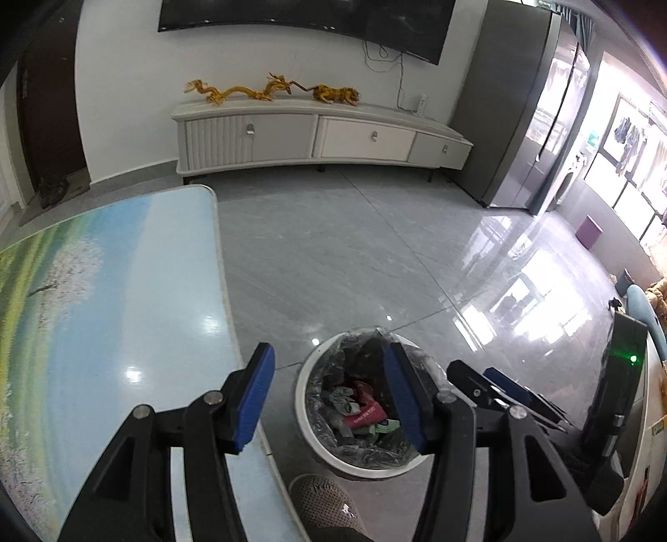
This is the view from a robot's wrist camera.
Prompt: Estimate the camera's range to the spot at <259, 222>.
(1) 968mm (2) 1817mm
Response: 1

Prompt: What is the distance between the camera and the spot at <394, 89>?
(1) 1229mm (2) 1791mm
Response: 1

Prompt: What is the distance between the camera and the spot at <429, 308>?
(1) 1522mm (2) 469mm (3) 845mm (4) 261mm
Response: 3

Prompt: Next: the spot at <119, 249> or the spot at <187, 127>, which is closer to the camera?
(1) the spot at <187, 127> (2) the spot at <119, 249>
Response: 2

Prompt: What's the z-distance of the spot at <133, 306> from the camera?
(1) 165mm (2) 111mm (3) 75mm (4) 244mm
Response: 1

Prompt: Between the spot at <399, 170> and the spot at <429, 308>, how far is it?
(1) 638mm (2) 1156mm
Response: 2

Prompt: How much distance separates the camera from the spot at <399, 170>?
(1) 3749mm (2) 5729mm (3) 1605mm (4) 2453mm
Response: 3

